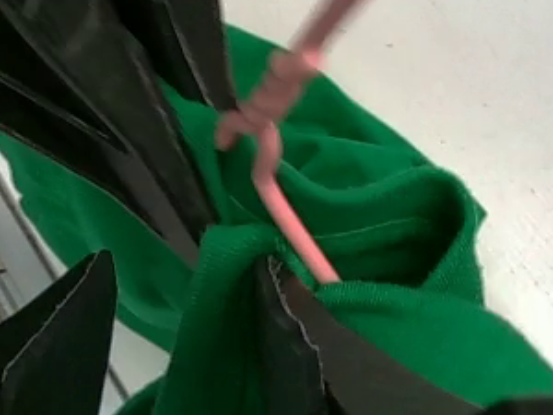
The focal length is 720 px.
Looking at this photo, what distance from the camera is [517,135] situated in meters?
0.432

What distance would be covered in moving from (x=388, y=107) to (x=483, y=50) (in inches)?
2.71

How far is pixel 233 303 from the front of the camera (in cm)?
14.6

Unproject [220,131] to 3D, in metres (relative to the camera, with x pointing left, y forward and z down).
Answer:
(0.011, 0.144, -0.015)

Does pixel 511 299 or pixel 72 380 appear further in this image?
pixel 511 299

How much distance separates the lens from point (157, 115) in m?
0.134

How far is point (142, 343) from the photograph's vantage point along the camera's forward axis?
408mm

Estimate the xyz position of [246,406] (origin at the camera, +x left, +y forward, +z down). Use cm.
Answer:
(0.7, 15.4, 4.2)

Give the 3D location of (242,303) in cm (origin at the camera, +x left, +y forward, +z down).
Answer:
(0.7, 14.8, 1.9)

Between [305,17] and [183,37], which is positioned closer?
[183,37]

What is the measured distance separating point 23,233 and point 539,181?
1.009 feet

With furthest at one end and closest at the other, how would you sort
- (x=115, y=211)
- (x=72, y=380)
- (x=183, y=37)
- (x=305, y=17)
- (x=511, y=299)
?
1. (x=305, y=17)
2. (x=511, y=299)
3. (x=115, y=211)
4. (x=183, y=37)
5. (x=72, y=380)

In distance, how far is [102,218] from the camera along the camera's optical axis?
0.642ft

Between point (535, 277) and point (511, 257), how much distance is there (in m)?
0.016

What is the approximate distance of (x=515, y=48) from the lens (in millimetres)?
446

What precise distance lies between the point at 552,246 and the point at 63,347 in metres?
0.364

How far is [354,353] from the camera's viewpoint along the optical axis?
0.316 feet

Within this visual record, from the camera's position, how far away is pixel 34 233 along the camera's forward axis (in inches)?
16.87

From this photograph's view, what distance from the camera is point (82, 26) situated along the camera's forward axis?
0.117 meters

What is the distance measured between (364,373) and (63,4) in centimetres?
7.3

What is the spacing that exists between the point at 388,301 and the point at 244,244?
3.0 cm

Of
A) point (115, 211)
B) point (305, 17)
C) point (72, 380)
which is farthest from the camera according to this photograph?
point (305, 17)
